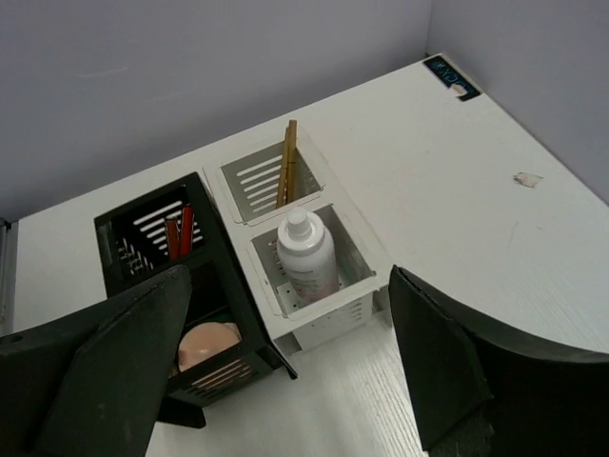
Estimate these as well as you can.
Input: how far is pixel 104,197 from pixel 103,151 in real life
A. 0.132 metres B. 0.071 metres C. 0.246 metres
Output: B
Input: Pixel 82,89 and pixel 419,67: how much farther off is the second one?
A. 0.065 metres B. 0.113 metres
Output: B
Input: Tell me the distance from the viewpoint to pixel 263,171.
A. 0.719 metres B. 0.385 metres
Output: B
